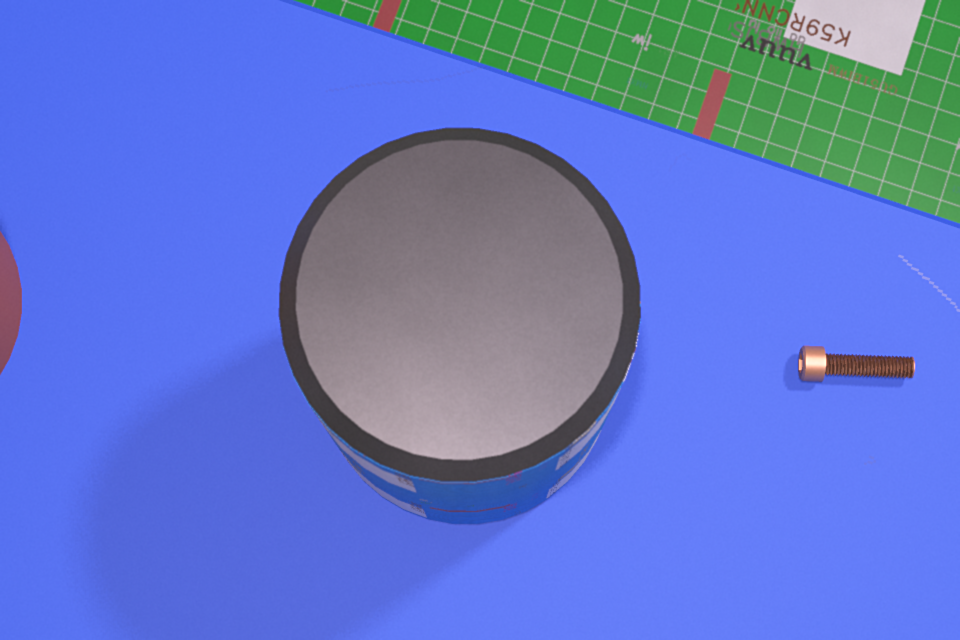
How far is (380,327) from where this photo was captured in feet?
1.145

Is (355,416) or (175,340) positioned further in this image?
(175,340)

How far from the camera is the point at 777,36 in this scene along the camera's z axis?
1269 millimetres

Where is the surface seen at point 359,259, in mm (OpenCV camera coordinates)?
(-24, -12, 352)

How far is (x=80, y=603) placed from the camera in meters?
0.447

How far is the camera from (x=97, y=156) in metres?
0.471

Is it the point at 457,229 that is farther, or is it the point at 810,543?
the point at 810,543

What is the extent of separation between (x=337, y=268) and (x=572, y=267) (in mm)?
48

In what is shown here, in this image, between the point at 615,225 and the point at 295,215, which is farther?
the point at 295,215

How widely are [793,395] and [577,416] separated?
0.419 ft

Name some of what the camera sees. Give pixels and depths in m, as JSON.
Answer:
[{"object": "can", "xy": [461, 320], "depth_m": 0.349}]

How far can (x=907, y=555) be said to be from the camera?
44.8cm

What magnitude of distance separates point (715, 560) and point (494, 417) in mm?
126

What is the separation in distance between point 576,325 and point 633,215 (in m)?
0.124

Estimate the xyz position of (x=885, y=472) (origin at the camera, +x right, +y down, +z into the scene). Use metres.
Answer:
(0.106, 0.040, 0.453)

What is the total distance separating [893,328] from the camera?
1.510 ft

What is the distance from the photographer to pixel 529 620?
0.446 metres

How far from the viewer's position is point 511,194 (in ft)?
1.162
